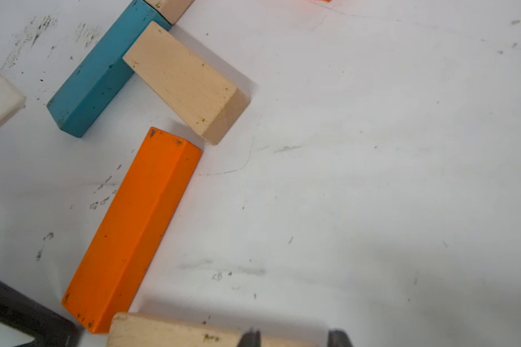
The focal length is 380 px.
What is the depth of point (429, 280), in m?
0.130
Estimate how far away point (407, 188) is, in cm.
14.5
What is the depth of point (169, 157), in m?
0.179
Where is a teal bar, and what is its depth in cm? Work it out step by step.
Pixel: (104, 71)
Endpoints: (59, 126), (156, 10)
Size in pixels = sqrt((156 - 59)**2 + (126 - 10)**2) = 151 px
True size ~ 8.7 cm
Distance from the camera = focal length * true size / size in pixels = 380 * 8.7 / 151 = 21.9 cm
